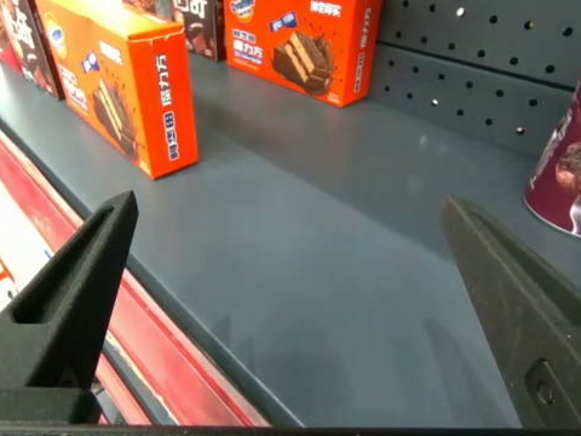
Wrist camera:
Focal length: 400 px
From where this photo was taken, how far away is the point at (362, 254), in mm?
274 mm
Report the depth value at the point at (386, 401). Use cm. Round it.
20 cm
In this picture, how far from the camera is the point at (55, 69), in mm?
386 mm
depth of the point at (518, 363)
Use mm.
92 mm
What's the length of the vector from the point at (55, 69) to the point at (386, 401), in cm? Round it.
42 cm
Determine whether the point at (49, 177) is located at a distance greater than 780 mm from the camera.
no
